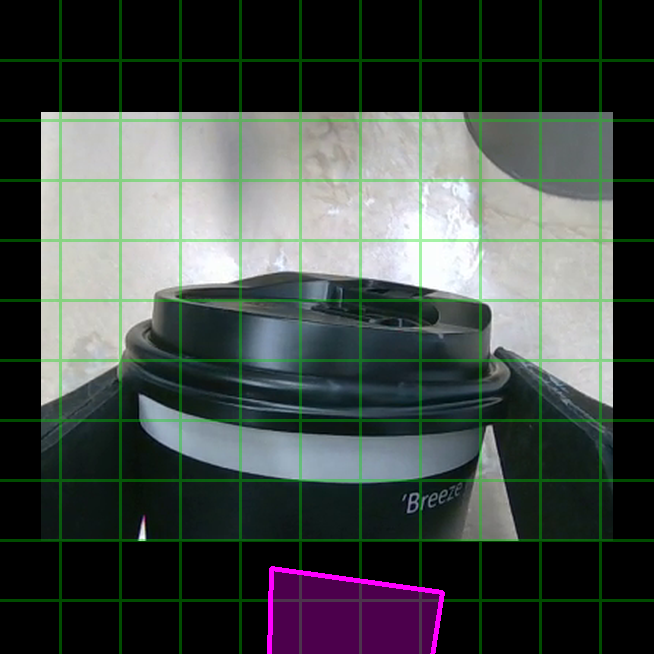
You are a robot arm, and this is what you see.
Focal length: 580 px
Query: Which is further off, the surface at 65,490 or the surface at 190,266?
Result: the surface at 190,266
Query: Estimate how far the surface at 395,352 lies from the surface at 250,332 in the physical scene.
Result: 1.0 inches
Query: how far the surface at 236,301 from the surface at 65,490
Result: 2.3 inches
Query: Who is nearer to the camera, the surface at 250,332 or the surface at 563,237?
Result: the surface at 250,332
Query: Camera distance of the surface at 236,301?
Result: 5.4 inches
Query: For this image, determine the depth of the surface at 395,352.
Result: 4.0 inches
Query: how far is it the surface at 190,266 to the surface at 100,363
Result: 2.1 inches
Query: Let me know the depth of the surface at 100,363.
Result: 9.4 inches
